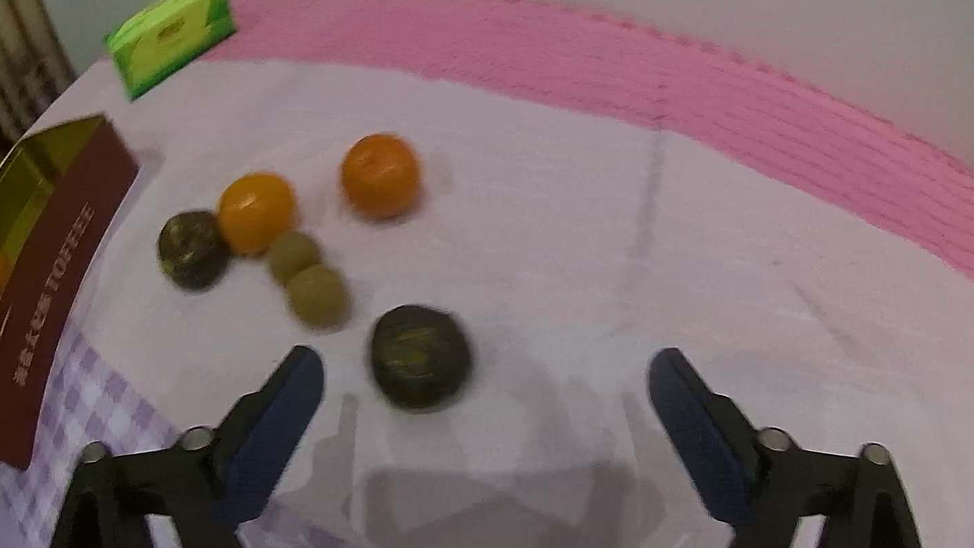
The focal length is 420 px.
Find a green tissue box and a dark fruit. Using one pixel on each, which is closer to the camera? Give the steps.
Green tissue box: pixel (189, 20), depth ≈ 29.0 cm
Dark fruit: pixel (421, 355), depth ≈ 13.2 cm
Comparison: 13.2 < 29.0
Closer: dark fruit
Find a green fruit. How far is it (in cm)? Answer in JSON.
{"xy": [194, 254], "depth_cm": 15.7}
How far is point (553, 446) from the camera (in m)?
0.13
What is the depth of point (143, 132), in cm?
24.8
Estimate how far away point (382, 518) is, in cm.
11.6
